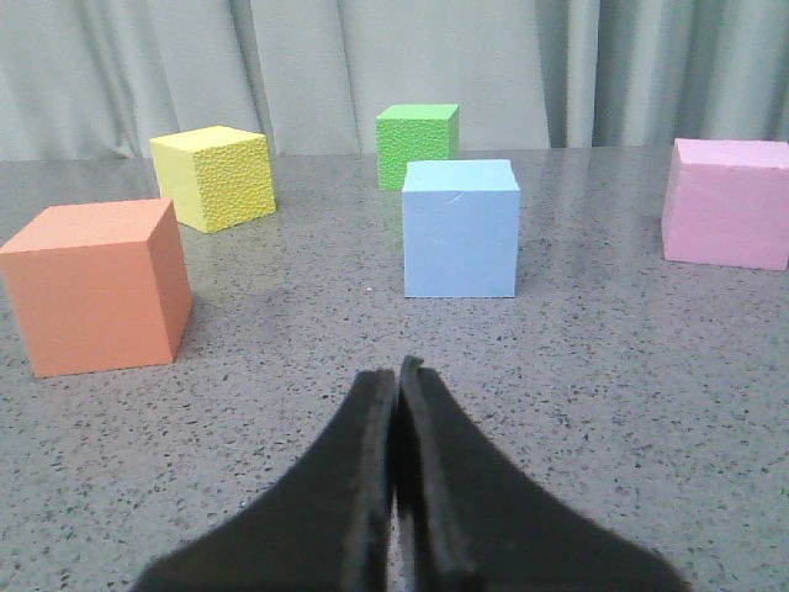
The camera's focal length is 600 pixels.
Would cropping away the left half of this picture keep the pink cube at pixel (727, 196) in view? yes
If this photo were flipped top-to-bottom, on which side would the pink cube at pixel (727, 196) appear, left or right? right
